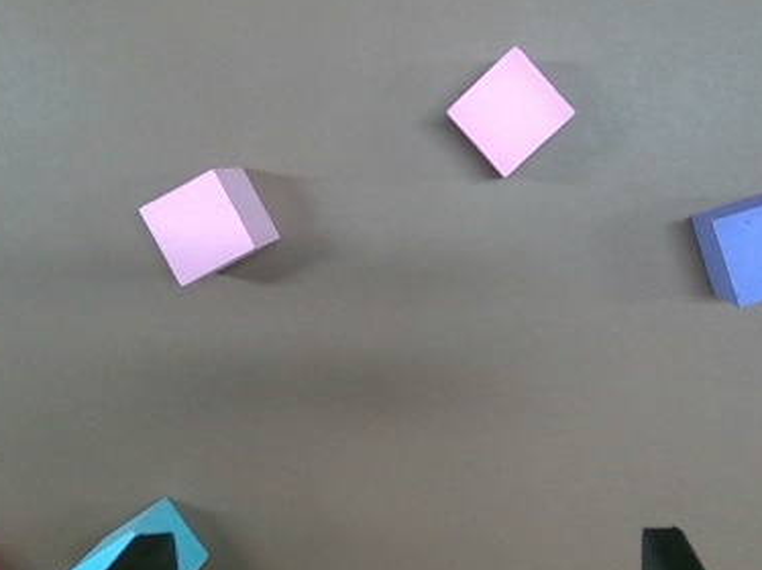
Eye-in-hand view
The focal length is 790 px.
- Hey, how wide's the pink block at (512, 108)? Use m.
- 0.061 m
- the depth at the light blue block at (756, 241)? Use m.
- 0.511 m
